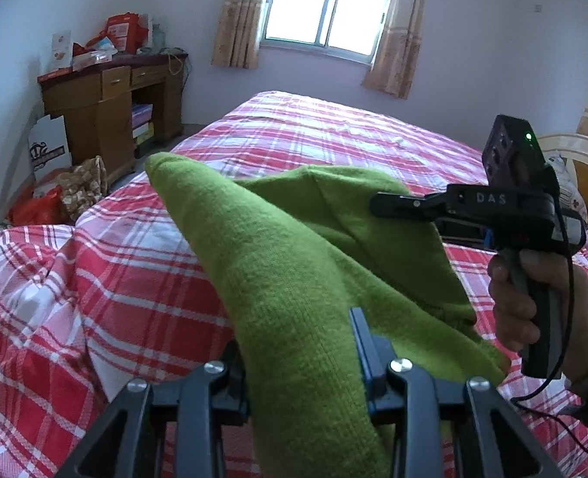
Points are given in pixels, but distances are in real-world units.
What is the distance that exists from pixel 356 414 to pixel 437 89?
7.993 ft

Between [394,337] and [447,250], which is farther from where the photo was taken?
[447,250]

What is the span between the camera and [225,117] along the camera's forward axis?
0.704m

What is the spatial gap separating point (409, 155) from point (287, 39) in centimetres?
177.5

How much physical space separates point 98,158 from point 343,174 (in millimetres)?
1396

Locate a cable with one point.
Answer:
(567,426)

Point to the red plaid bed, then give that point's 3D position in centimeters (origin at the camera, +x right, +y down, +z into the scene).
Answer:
(336, 135), at (11.4, -28.2, 67.8)

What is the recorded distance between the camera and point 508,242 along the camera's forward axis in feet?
0.496

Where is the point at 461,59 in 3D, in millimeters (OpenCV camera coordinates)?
(1385, -1550, 1525)

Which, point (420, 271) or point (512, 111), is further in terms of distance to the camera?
point (512, 111)

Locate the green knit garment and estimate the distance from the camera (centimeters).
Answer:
(280, 265), 10.6 centimeters

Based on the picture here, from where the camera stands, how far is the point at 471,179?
673 millimetres

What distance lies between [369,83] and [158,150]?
1.724m

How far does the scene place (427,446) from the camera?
0.145 feet

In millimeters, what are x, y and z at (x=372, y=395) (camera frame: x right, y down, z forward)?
(25, 50, 72)

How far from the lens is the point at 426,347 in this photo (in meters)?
0.135

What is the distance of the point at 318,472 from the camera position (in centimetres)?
5.8

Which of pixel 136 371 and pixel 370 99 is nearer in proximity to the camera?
pixel 136 371

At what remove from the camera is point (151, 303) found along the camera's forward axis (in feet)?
0.626

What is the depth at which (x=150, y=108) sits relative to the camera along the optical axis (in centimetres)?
152.1
